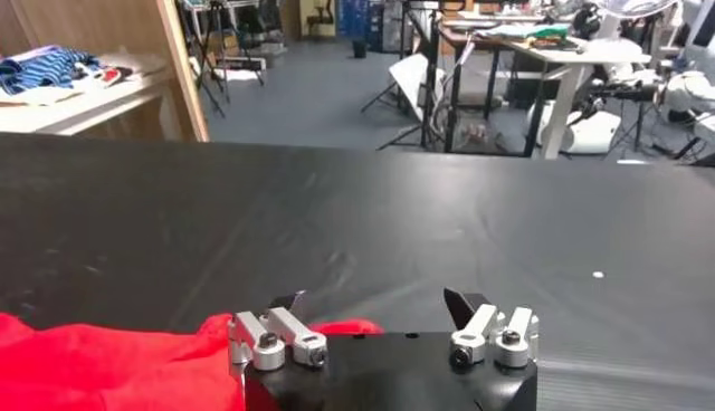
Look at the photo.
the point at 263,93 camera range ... 389.3 cm
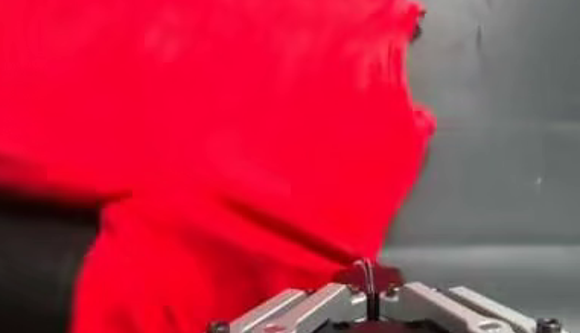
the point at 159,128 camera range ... 34.8 cm
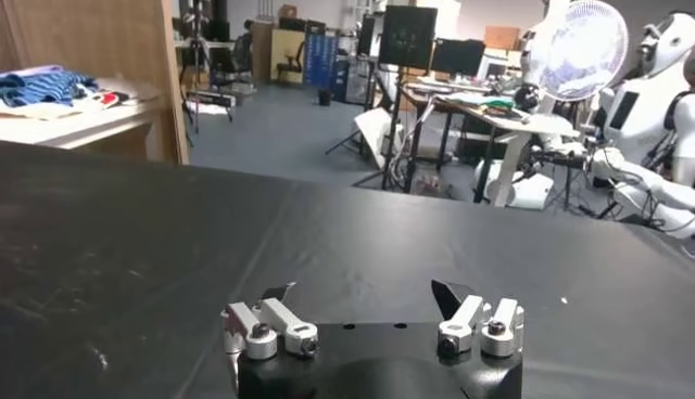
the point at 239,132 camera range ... 382.1 cm
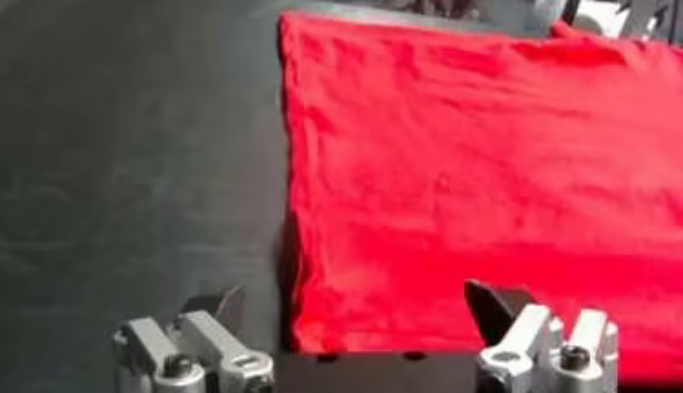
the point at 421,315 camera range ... 28.9 cm
